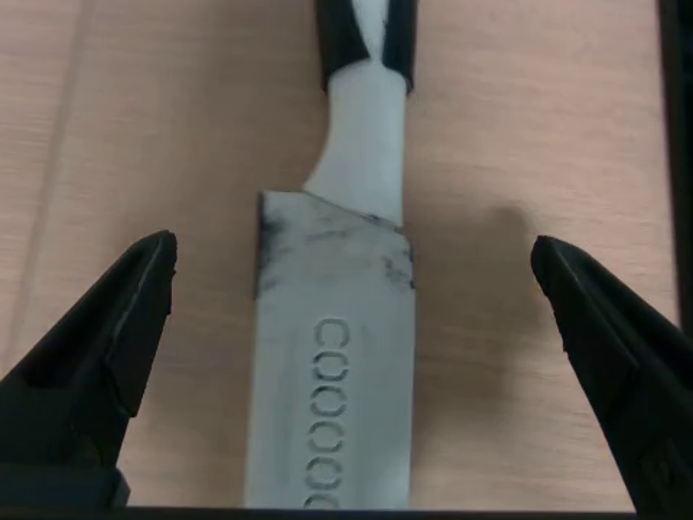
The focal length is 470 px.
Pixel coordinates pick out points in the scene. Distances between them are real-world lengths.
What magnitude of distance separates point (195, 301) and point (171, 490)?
56mm

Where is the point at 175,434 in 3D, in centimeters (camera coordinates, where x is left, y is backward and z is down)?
(5.1, -13.8, 5.2)

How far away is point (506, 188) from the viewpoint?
158 millimetres

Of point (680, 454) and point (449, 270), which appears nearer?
point (680, 454)

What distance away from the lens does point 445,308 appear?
0.15m

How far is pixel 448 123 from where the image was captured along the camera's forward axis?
15.7cm

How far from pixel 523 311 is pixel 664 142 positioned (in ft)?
0.24

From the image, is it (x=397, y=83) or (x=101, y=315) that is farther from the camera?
(x=397, y=83)

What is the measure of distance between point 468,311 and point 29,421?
12.3 cm

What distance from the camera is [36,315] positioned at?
0.14 metres

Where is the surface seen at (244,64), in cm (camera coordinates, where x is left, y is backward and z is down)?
(3.5, -15.7, -6.6)

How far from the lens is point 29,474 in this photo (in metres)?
0.06

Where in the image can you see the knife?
(331, 361)

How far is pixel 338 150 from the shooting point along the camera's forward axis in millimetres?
126

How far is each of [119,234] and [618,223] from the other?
16.2cm

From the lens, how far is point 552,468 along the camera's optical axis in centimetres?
14.9

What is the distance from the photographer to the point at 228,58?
156 millimetres
